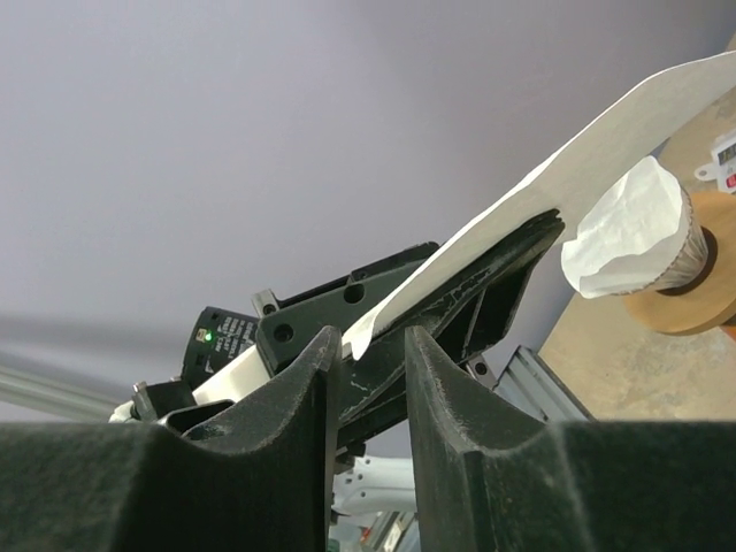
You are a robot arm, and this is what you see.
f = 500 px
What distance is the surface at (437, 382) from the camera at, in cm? about 9.7 cm
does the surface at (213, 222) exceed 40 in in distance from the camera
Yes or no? no
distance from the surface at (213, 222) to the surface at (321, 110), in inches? about 7.7 in
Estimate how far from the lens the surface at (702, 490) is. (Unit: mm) about 31 mm
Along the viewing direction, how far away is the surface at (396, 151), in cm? about 63.5 cm
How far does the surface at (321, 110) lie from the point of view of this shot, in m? about 0.605 m
